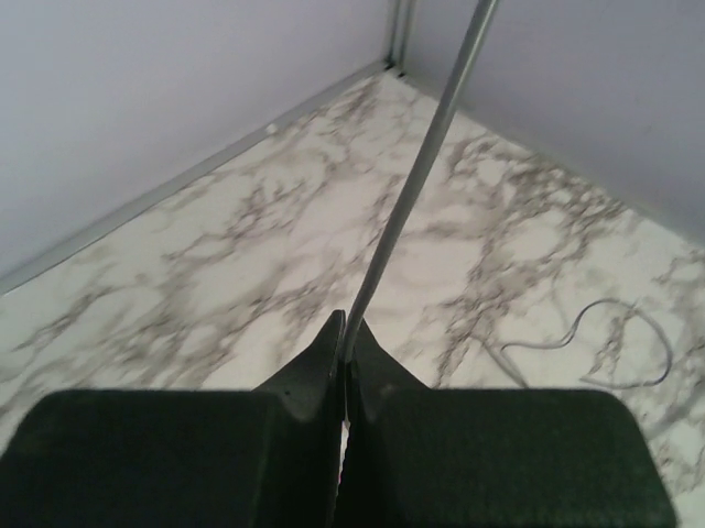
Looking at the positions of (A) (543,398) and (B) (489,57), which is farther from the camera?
(B) (489,57)

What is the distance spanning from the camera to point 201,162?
1.889 feet

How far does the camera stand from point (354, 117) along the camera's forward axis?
63.7 cm

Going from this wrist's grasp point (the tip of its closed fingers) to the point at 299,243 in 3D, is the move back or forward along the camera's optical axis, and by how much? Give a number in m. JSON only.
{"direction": "forward", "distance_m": 0.351}

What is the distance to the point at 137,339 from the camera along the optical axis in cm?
42.3

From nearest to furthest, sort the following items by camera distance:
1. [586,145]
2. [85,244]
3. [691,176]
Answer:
[85,244], [691,176], [586,145]

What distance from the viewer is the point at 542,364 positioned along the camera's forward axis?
16.98 inches

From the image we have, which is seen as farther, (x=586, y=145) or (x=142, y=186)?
(x=586, y=145)

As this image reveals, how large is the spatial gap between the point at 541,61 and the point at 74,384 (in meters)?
0.70

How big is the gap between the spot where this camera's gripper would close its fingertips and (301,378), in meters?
0.06

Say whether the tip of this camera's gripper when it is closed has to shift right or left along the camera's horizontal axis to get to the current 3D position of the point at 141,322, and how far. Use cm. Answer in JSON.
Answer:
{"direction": "left", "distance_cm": 20.6}

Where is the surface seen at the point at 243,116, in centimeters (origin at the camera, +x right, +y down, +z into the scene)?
(-15.1, -20.9, 60.0)

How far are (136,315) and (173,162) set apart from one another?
0.714ft

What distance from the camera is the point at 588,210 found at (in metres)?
0.56

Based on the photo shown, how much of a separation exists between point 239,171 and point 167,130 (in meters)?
0.10

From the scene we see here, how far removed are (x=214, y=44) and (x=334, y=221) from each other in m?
0.25

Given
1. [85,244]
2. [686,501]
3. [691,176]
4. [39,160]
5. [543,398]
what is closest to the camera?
[543,398]

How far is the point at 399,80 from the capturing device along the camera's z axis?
2.287ft

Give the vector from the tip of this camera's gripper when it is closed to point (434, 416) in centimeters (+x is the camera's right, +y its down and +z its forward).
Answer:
(1.3, -0.6, -11.7)

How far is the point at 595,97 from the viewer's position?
0.59 meters

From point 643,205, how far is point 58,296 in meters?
0.71

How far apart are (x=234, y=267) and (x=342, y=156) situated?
22.1 cm

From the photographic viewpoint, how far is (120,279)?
0.46 metres

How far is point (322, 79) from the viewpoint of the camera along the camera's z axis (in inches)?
26.72

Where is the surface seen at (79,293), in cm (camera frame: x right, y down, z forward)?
(-28.5, 2.9, 44.8)

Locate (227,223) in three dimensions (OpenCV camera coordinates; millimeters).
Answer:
(-148, -49, 511)

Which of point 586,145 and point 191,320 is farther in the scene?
point 586,145
